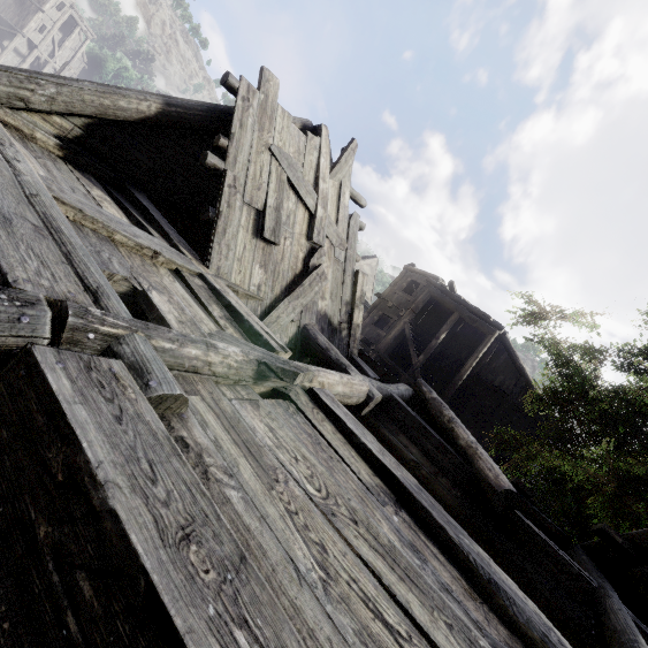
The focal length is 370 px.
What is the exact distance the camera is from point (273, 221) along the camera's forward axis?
5881 millimetres

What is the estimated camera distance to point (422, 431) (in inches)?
273

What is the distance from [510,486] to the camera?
581 centimetres

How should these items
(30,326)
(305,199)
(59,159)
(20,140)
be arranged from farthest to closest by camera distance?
(305,199) → (59,159) → (20,140) → (30,326)

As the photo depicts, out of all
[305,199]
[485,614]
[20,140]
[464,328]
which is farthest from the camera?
[464,328]

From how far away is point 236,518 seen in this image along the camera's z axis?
5.30 ft

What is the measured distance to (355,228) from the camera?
801 centimetres

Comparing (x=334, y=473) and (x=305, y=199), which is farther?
(x=305, y=199)

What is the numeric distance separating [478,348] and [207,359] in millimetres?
20370

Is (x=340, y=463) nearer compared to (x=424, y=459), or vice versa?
(x=340, y=463)

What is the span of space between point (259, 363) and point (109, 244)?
6.00ft

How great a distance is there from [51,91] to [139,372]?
15.6 feet

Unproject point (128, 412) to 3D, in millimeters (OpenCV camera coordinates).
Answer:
(-760, 341, 1481)

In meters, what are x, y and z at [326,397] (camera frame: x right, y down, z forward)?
(0.03, 0.71, 3.65)

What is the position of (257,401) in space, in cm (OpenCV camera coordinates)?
(-48, 56, 274)

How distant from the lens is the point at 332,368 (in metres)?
6.05

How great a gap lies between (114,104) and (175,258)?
254 cm

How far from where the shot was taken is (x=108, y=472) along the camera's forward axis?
1196mm

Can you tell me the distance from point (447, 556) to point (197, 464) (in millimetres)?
2222

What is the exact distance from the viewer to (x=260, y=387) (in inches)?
124

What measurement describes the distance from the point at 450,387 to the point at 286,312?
16.6 meters

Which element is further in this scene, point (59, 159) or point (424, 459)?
point (424, 459)

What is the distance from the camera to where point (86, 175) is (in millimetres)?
5160
